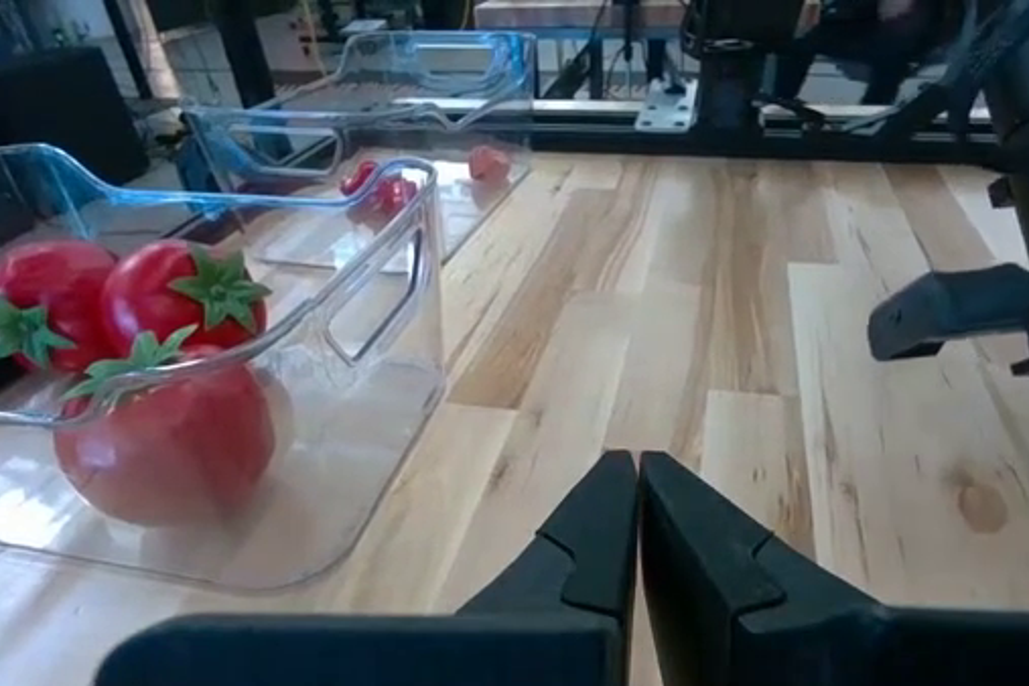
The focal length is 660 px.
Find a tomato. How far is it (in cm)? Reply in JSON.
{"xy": [41, 287], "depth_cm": 30.7}
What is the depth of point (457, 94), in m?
0.585
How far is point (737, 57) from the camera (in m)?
0.551
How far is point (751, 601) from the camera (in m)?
0.060
